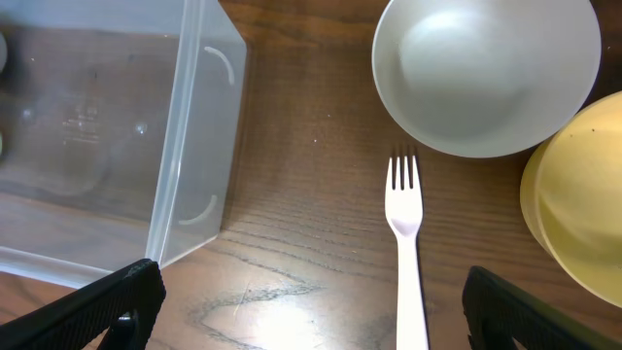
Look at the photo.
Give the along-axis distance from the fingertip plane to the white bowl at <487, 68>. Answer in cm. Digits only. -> 16
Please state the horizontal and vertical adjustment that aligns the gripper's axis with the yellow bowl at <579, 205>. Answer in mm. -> right: 178; down: 33
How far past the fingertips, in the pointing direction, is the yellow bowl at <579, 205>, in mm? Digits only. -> 108
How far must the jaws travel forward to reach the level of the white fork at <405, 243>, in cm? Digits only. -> 11
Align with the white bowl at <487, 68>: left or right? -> right
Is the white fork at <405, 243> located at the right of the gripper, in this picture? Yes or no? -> yes
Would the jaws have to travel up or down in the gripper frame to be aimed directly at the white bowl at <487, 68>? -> up
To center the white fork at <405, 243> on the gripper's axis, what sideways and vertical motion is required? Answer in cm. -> right: 7; down: 7
